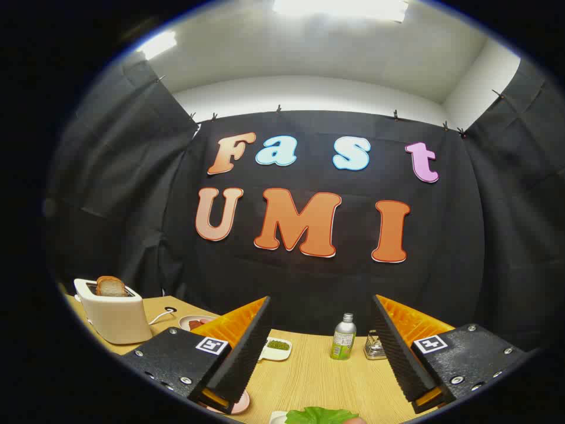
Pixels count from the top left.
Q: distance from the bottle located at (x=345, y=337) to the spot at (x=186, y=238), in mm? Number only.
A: 1028
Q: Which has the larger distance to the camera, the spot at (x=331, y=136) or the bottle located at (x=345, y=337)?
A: spot at (x=331, y=136)
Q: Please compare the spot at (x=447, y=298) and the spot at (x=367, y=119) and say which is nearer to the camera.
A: spot at (x=447, y=298)
